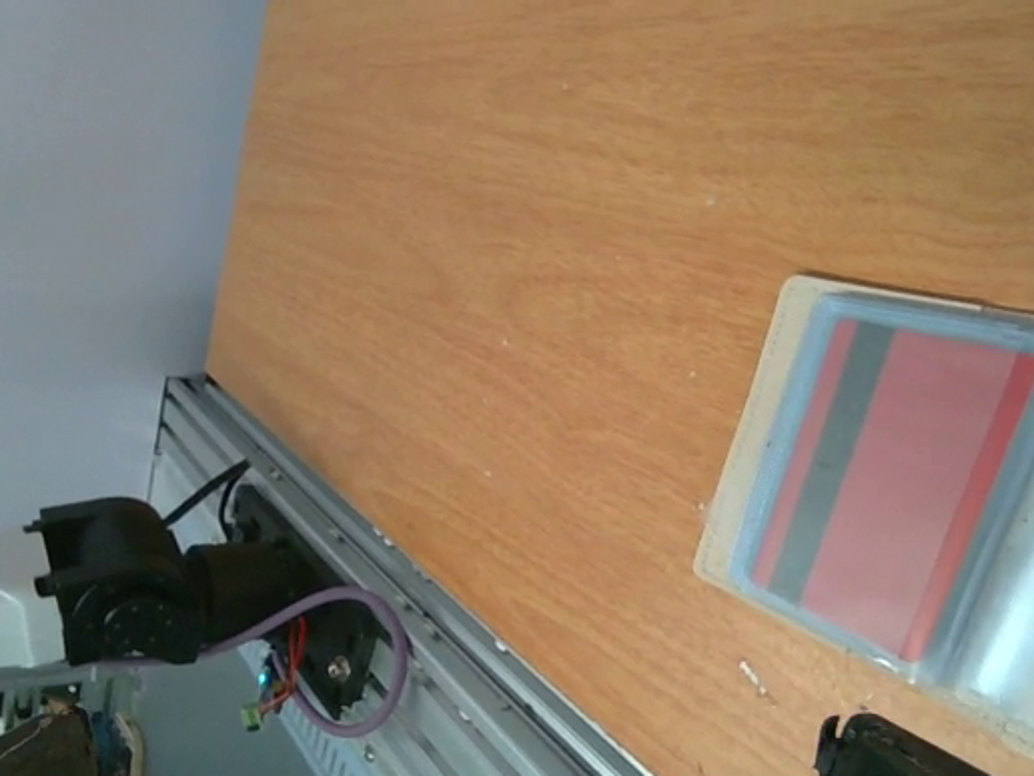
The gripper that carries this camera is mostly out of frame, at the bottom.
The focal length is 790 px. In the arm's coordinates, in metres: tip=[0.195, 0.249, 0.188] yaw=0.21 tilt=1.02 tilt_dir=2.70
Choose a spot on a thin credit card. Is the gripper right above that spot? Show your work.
Thin credit card: at (912, 416)
Spot straight below the gripper: (994, 647)
Offset right in the picture ≈ -0.015 m
Offset up in the picture ≈ 0.060 m
Picture right, in the arm's axes = (cos(yaw), sin(yaw)) = (cos(0.21), sin(0.21)) = (0.978, 0.208)
Picture up, in the arm's axes = (-sin(yaw), cos(yaw)) = (-0.208, 0.978)
Move = offset right · picture right + offset up · picture up = -0.015 · (0.978, 0.208) + 0.060 · (-0.208, 0.978) = (-0.027, 0.056) m
Goal = tip + move = (0.195, 0.249) + (-0.027, 0.056) = (0.168, 0.305) m
Distance to move = √((-0.027)² + 0.056²) = 0.062 m
Lined up (within 0.02 m)? 0.062 ≥ 0.02, so no
